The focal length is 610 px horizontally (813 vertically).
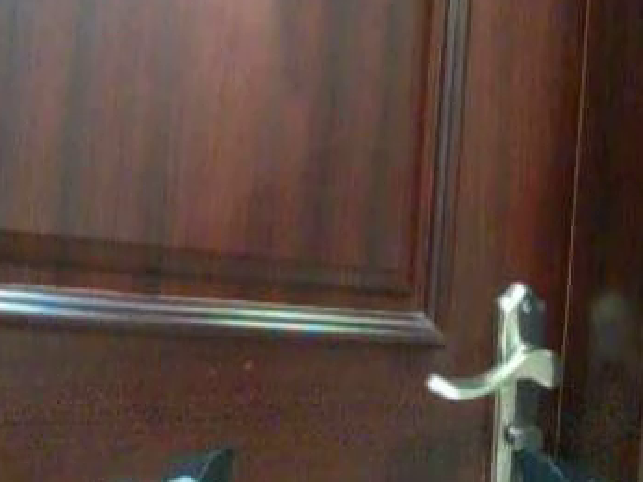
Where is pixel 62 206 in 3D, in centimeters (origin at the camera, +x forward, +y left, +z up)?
(42.4, 17.9, 1.7)

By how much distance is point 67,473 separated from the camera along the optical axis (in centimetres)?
42.9

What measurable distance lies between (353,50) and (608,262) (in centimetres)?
24.3

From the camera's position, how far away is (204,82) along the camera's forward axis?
0.45 m

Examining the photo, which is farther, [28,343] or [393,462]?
[393,462]

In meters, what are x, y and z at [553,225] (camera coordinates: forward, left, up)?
(0.524, -0.204, 0.010)

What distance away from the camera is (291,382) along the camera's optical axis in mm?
469

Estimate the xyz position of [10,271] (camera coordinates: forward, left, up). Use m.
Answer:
(0.417, 0.211, -0.016)

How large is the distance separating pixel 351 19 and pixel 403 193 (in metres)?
0.11

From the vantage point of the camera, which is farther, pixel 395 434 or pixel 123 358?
pixel 395 434

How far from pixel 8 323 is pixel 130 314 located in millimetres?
79

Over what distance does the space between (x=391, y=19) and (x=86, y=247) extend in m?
0.27

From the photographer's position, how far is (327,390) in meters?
0.47

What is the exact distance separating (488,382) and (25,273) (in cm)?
33.9

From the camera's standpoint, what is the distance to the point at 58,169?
42.3cm

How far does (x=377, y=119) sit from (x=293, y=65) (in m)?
0.07

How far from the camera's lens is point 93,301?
431mm

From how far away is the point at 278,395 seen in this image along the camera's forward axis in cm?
46.6

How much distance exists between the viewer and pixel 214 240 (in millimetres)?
452

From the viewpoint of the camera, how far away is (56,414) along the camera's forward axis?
42.6 cm

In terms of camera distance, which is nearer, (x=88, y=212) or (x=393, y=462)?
(x=88, y=212)
